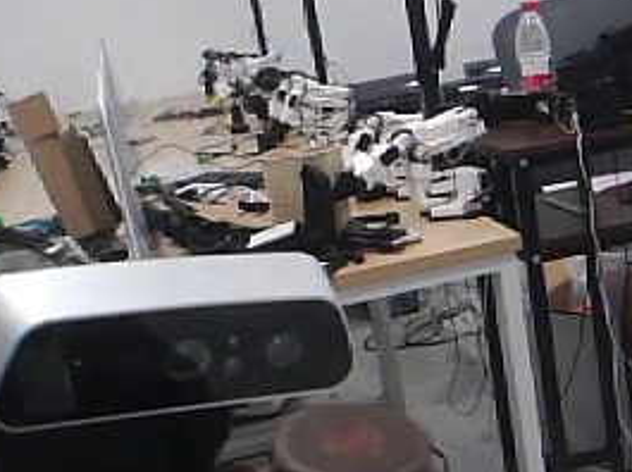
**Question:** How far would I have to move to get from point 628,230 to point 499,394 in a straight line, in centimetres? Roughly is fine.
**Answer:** 40 centimetres.

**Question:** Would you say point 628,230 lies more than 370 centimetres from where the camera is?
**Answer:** No.

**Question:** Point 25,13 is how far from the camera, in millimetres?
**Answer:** 4016 millimetres.

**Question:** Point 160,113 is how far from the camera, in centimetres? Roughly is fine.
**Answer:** 416 centimetres.

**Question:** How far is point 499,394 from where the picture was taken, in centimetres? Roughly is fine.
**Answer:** 223 centimetres.

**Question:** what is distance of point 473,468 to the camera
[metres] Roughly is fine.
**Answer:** 2.73 metres.

